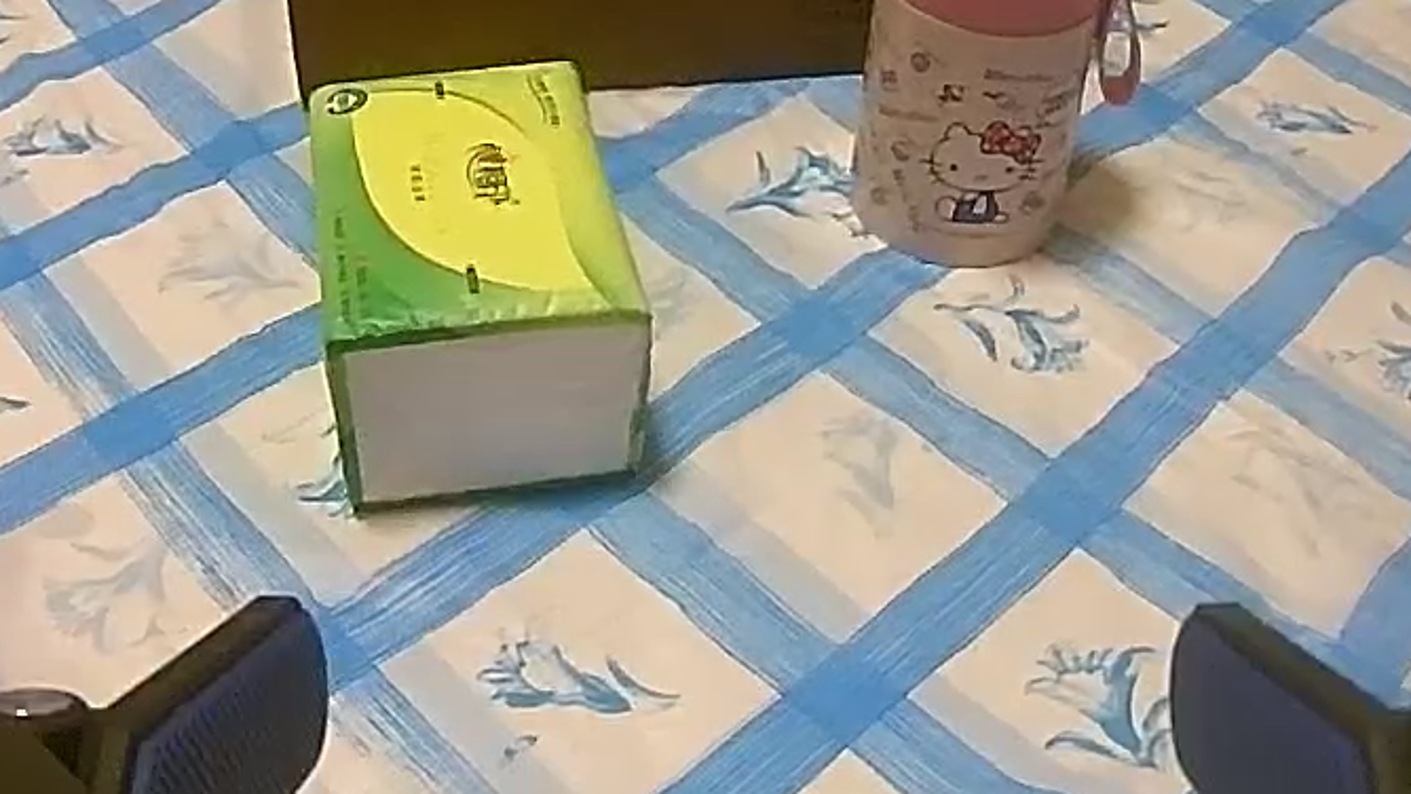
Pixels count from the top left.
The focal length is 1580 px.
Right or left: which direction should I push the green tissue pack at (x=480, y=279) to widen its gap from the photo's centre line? left
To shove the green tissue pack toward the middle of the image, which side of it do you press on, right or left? left
